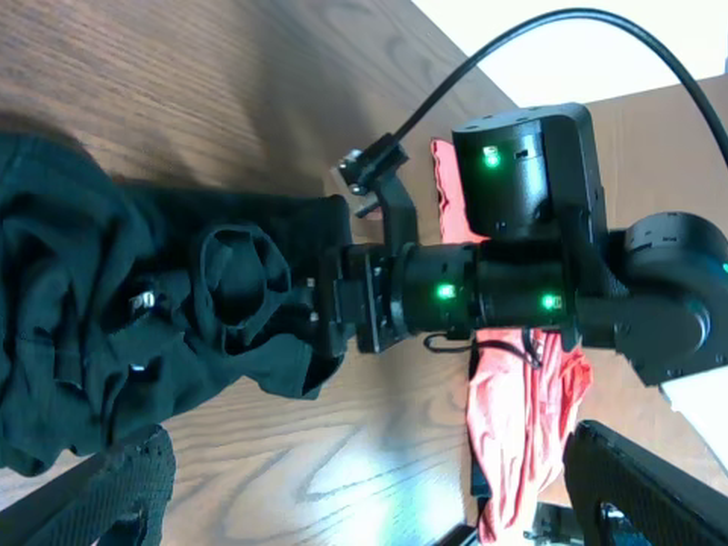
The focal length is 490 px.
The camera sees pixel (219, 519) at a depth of 0.37 metres.
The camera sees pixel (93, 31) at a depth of 0.31 metres.
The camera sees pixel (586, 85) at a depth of 0.91 metres.
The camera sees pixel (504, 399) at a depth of 0.80 metres.
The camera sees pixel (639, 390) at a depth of 0.93 metres.
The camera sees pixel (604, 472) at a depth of 0.08 metres.
